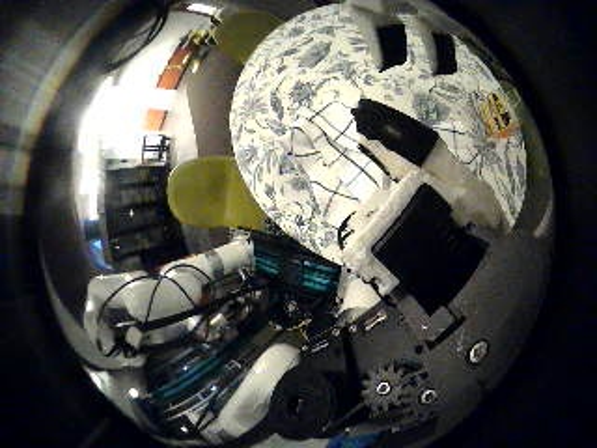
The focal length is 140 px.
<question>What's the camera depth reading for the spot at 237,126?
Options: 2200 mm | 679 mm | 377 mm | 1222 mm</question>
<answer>377 mm</answer>
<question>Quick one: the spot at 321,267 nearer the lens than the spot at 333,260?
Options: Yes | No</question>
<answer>No</answer>
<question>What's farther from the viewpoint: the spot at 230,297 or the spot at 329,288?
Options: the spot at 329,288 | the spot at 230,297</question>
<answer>the spot at 329,288</answer>
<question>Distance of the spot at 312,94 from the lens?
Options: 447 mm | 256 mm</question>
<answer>256 mm</answer>
